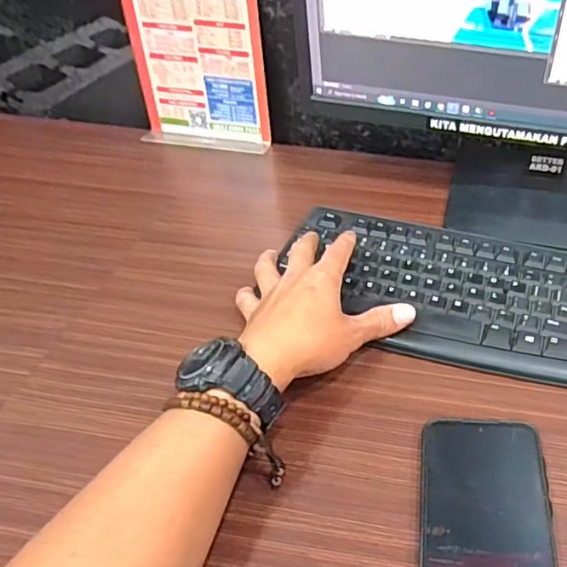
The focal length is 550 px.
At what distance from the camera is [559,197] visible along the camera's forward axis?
54.0 cm

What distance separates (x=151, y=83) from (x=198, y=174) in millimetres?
118

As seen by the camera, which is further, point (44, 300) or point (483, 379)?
point (44, 300)

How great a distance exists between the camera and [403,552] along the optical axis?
0.306m

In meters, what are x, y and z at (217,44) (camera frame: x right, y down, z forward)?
(-0.060, -0.256, 0.680)

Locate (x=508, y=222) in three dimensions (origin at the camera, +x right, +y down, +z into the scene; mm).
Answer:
(226, -60, 527)

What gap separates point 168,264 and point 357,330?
8.88 inches

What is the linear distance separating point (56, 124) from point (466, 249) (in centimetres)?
59.2

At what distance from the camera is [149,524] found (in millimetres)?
280

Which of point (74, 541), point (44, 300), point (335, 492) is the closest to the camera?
point (74, 541)

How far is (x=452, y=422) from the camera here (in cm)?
35.5

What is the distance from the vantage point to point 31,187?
0.694 m

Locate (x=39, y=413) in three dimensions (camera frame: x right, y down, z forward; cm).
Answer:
(-16.5, 9.6, 43.1)

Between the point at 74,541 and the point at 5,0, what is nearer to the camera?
the point at 74,541

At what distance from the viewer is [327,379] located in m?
0.416

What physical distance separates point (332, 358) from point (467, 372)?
11.0 centimetres

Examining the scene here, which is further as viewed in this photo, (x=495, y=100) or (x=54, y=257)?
(x=54, y=257)

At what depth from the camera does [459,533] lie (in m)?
0.297

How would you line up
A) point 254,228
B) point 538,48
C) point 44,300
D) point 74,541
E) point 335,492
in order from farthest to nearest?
point 254,228 > point 44,300 > point 538,48 > point 335,492 > point 74,541

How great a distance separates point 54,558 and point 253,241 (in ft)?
1.202

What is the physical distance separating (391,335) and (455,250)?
122mm

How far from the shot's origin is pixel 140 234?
60.4cm

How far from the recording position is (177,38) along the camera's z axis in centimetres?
69.5
